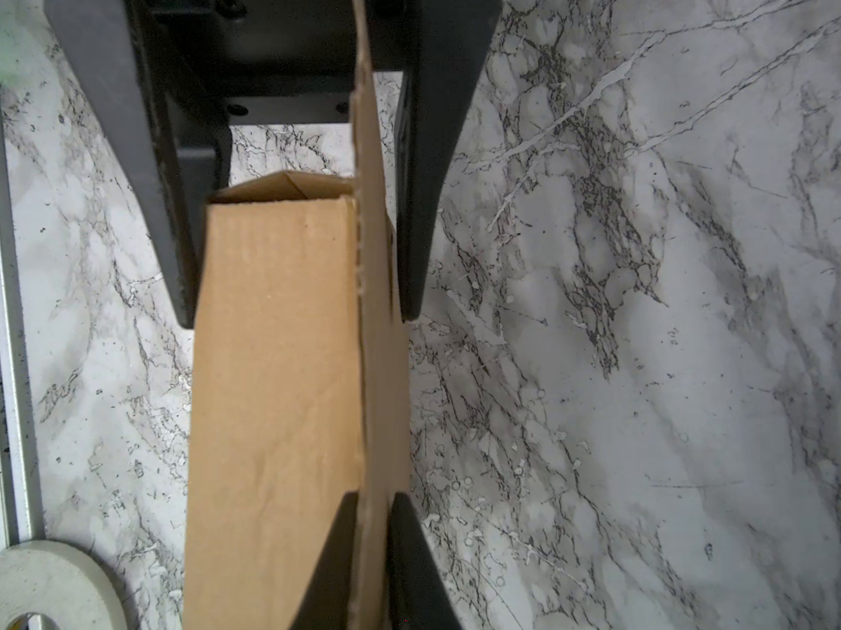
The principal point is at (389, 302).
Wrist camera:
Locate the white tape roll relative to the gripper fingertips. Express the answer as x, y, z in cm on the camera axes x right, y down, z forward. (-21.1, 11.7, 15.1)
